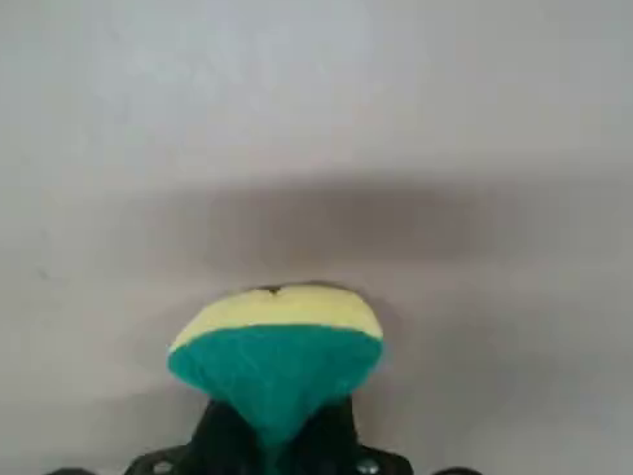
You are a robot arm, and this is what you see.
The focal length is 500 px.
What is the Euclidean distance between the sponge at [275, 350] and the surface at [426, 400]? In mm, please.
~73 millimeters.
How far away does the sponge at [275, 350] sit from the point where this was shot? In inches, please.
~5.2 inches.
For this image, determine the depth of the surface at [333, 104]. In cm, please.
~15.8 centimeters.
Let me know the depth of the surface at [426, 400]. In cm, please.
~17.6 centimeters.
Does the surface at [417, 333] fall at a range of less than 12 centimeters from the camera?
No.
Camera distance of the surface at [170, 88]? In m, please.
~0.158 meters.
